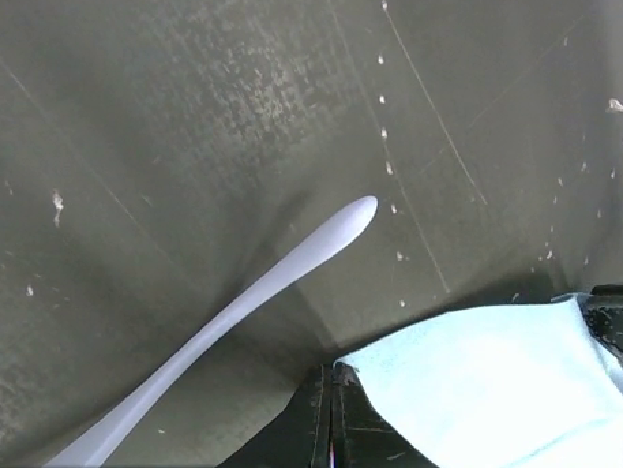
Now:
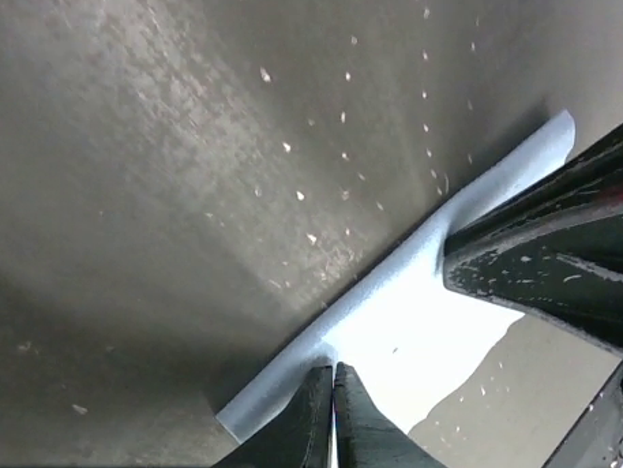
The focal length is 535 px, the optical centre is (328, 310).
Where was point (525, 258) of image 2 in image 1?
moved
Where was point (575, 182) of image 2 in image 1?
moved
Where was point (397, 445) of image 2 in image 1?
on the gripper
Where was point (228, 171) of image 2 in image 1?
hidden
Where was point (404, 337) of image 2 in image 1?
out of view
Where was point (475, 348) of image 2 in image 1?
out of view
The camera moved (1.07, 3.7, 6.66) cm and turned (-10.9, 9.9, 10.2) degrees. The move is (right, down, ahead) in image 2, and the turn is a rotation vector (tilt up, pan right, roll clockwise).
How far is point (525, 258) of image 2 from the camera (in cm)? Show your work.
Same point in image 1: it moved, so can't triangulate
Depth ≈ 13.6 cm
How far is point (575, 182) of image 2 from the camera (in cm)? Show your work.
Same point in image 1: it moved, so can't triangulate
Depth ≈ 12.7 cm
